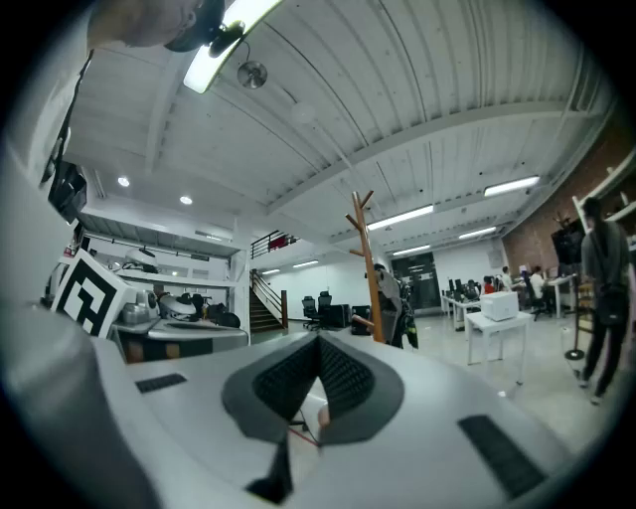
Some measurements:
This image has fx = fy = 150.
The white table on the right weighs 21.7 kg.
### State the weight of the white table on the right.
21.7 kg

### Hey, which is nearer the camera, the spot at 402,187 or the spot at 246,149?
spot at 246,149

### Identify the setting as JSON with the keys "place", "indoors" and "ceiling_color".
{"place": "open-plan office or workshop", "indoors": true, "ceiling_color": "white"}

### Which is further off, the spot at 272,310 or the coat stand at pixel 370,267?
spot at 272,310

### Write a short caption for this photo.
Gripper's fisheye view of a busy workspace

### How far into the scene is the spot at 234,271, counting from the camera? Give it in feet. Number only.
6.0

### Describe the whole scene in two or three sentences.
A fisheye view shows a large indoor workspace with a white ribbed ceiling, bright strip lights and a staircase at the back. A grey gripper with dark textured fingers fills the foreground, with a wooden coat stand beyond it and cluttered shelves on the left. On the right, a person in dark trousers stands near a white table, and others are by the desks further back.

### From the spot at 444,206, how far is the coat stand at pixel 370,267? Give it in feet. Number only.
10.5

